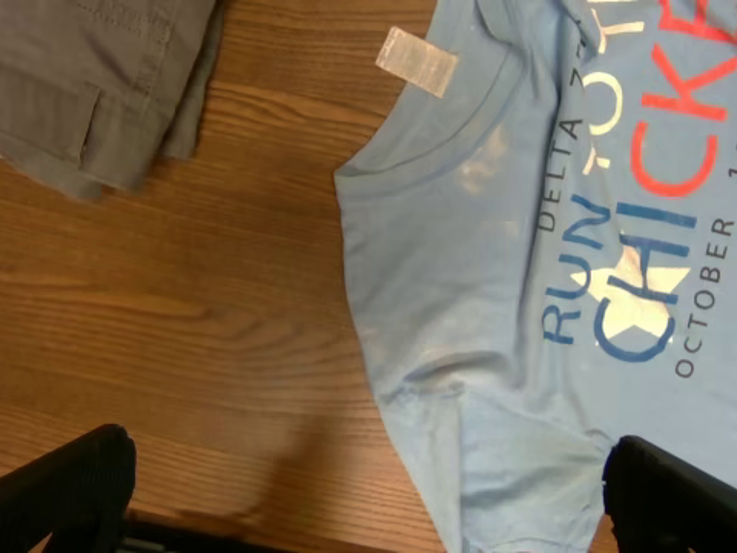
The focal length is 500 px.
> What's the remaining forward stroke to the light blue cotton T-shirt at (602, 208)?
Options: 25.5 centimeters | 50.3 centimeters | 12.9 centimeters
25.5 centimeters
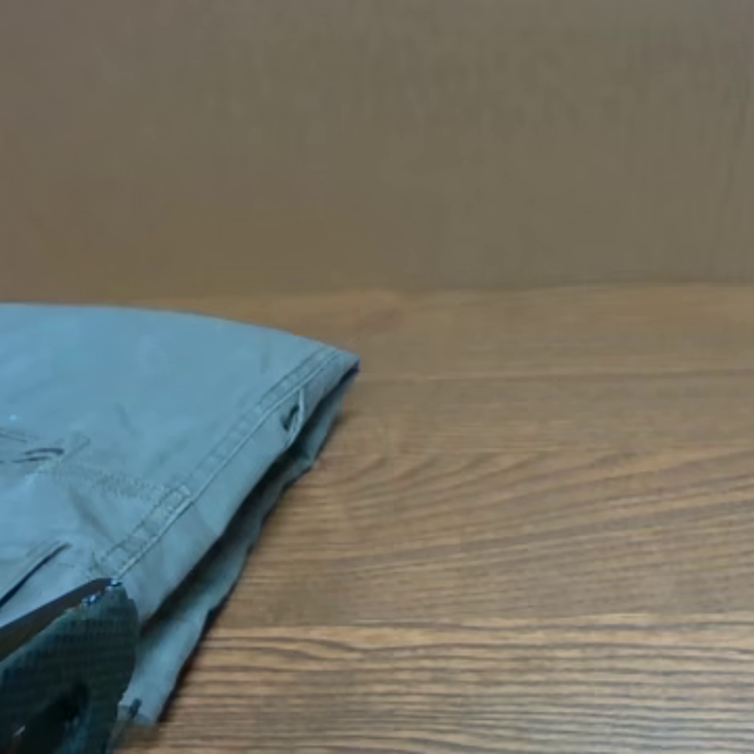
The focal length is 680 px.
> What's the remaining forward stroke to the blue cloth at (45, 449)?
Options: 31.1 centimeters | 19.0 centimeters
19.0 centimeters
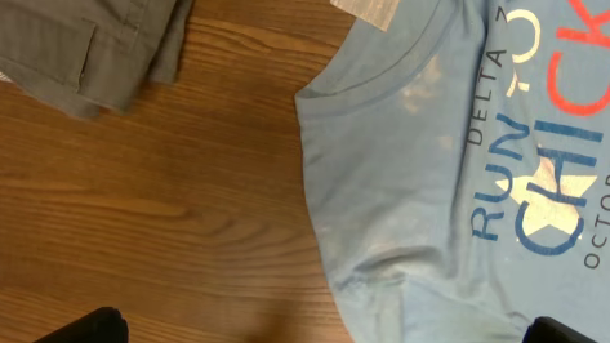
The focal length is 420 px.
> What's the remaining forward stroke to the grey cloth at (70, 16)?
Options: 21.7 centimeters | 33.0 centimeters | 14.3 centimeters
21.7 centimeters
